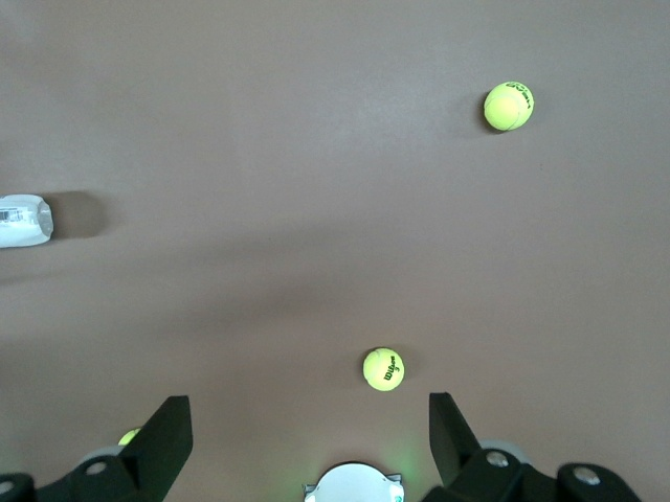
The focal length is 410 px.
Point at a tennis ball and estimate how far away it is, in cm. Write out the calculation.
Position in the image: (510, 104)
Opposite edges: (484, 106), (533, 106)
Size in pixels = 533 − 484 = 49 px
True size ≈ 6.6 cm
Depth = focal length × true size ÷ size in pixels = 410 × 6.6 ÷ 49 = 55.2 cm
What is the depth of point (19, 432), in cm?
75.5
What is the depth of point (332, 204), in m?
0.655
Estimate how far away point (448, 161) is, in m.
0.638
